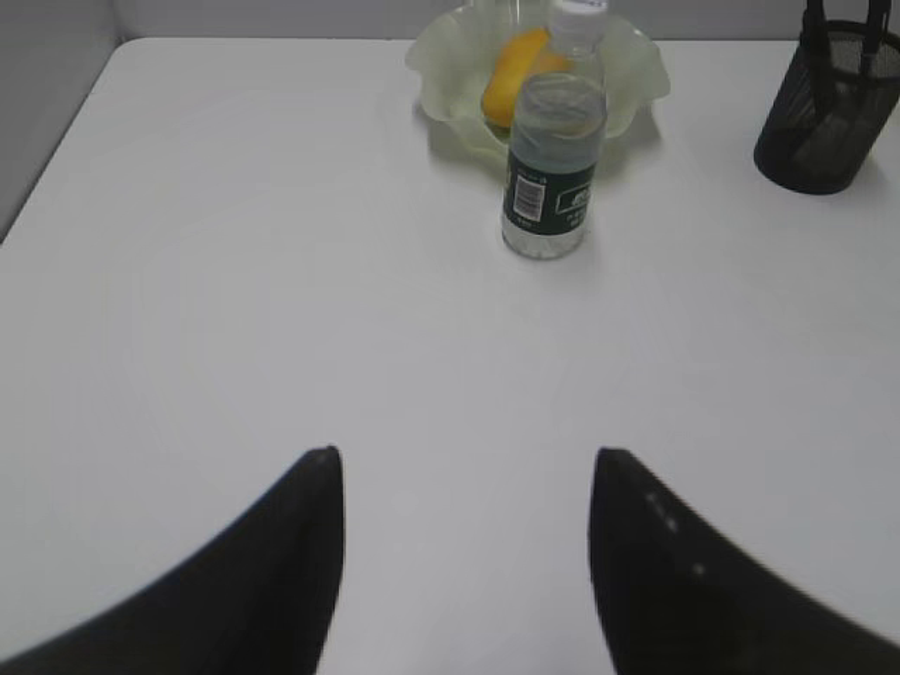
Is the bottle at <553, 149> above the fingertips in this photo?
Yes

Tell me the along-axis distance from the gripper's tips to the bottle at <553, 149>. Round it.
About 33 centimetres

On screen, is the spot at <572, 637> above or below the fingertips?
Below

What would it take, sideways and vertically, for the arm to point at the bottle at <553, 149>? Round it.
Right 6 centimetres, up 2 centimetres

